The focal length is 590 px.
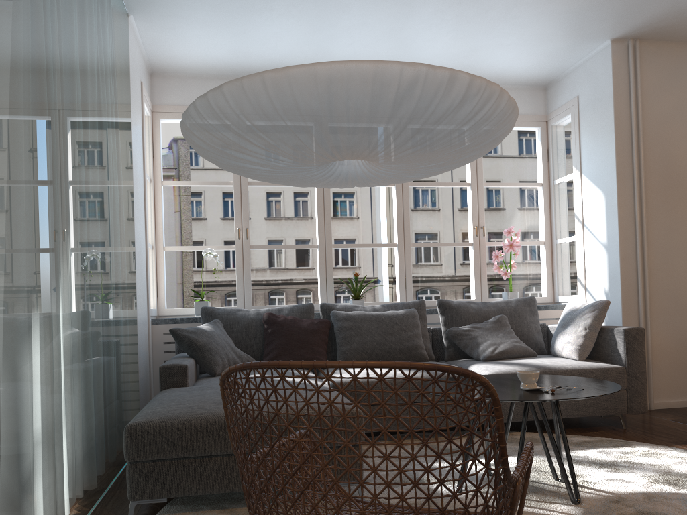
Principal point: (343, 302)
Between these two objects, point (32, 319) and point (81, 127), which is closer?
point (32, 319)

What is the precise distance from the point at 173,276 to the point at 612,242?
59.0 metres

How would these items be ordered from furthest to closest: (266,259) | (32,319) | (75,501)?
(266,259)
(75,501)
(32,319)

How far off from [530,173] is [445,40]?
169 feet

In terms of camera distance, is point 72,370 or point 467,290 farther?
point 467,290

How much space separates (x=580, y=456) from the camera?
311 cm

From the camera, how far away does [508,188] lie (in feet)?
174

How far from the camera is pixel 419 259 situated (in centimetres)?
5504

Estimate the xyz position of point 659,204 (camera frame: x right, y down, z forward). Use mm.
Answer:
(2395, -743, 4501)

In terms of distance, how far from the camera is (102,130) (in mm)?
2990

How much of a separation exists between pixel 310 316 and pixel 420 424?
1251 millimetres

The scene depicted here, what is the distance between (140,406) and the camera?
12.6 ft

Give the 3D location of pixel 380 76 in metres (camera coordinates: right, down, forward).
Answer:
(0.12, -0.75, 1.97)

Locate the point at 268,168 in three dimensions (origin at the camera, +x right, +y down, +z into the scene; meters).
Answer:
(-0.33, -0.59, 2.60)

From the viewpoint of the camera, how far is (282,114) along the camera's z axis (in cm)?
210

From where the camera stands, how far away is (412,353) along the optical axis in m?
4.19

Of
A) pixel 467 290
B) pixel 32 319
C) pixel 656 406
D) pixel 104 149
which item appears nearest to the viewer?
pixel 32 319

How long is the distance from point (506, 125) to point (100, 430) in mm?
2248

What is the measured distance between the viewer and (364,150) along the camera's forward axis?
7.68 ft

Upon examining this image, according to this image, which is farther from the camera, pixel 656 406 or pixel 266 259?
pixel 266 259

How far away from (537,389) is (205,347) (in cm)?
213

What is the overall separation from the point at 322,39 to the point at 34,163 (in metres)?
2.90

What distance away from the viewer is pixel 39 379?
193cm
